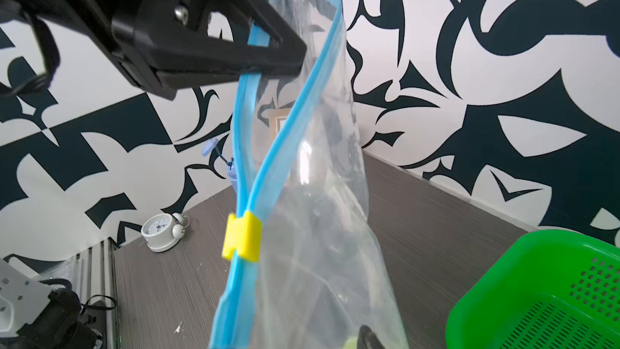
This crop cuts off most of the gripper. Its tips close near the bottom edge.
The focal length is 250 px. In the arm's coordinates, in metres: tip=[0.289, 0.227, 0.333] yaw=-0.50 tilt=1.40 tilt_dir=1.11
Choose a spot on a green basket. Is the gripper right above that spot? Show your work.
Green basket: at (559, 330)
Spot straight below the gripper: below the image
Error right in the image ≈ 0.288 m
Error up in the image ≈ 0.123 m
Image right, in the arm's axes = (cos(yaw), sin(yaw)) = (cos(-0.50), sin(-0.50)) = (0.878, -0.479)
Image up, in the arm's axes = (-sin(yaw), cos(yaw)) = (0.479, 0.878)
Move = error right * image right + error up * image up = 0.288 * (0.878, -0.479) + 0.123 * (0.479, 0.878) = (0.312, -0.030) m
New position = tip + move = (0.289, 0.227) + (0.312, -0.030) = (0.601, 0.197) m
Distance to move = sqrt(0.312^2 + (-0.030)^2) = 0.313 m
Lined up (within 0.02 m)? 0.313 >= 0.02, so no
